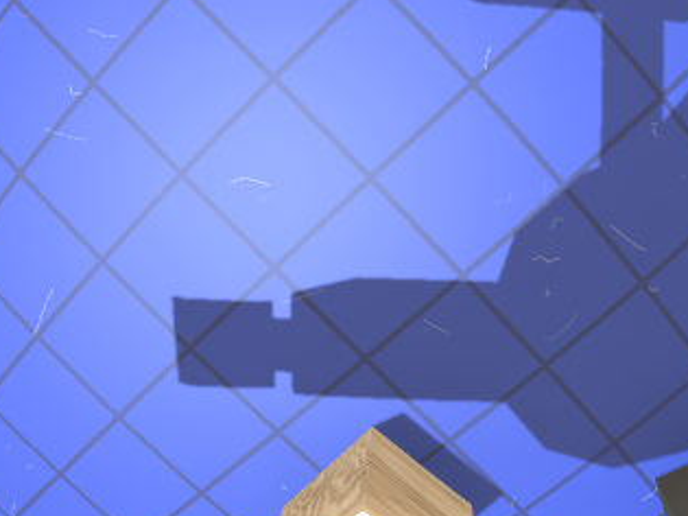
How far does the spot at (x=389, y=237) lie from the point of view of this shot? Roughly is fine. 7 inches
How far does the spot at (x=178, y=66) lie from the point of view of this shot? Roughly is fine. 7 inches
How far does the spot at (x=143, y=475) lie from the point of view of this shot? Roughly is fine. 8 inches
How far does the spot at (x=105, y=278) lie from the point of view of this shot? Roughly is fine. 7 inches
